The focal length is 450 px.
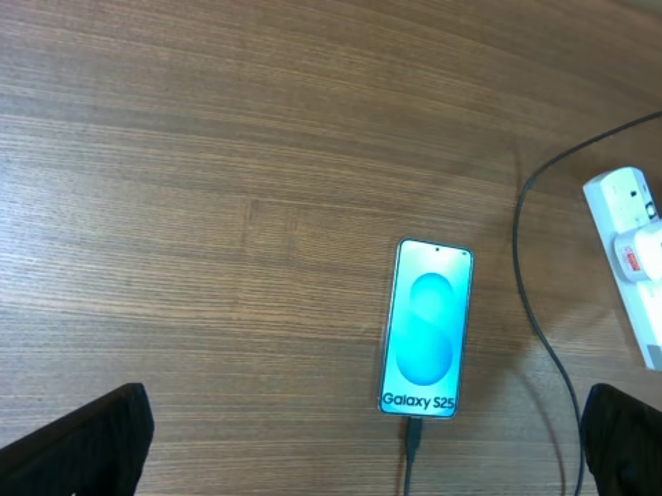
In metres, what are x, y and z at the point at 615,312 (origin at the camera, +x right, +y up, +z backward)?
(0.290, -0.065, -0.427)

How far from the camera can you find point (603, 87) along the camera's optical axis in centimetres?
45.2

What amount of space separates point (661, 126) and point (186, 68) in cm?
49.3

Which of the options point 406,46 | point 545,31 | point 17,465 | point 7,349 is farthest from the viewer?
point 545,31

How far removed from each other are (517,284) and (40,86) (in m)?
0.417

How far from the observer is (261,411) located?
0.348 metres

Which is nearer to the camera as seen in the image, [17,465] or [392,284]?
[17,465]

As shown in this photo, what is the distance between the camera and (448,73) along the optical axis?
0.412 m

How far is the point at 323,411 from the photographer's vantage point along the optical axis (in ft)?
1.173

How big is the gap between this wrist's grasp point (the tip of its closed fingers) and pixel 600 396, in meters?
0.048

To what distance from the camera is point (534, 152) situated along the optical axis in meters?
0.424

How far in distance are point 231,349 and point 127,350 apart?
0.071m

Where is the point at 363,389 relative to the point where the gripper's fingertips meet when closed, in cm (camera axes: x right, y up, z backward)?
(1.9, -8.2, -27.1)

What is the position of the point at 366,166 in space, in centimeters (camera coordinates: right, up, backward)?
(3.1, 7.1, -38.5)

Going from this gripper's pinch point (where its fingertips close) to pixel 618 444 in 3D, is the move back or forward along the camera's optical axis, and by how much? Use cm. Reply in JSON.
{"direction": "back", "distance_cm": 1.7}

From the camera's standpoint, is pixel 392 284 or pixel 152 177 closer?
pixel 152 177

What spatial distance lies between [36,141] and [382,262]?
271 millimetres

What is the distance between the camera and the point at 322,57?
38.7 centimetres

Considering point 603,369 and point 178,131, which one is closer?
point 178,131

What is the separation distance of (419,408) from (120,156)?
0.306 m

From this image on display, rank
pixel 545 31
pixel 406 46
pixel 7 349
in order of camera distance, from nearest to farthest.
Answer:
pixel 7 349 → pixel 406 46 → pixel 545 31

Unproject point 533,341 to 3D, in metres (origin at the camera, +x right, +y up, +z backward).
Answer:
(0.190, -0.088, -0.404)

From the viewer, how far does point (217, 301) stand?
349 mm

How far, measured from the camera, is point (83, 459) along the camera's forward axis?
0.077 meters

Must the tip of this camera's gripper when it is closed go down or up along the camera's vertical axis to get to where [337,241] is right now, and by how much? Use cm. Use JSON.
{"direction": "up", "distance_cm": 3.9}

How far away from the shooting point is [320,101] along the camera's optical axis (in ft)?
1.255

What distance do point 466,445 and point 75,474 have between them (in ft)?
1.215
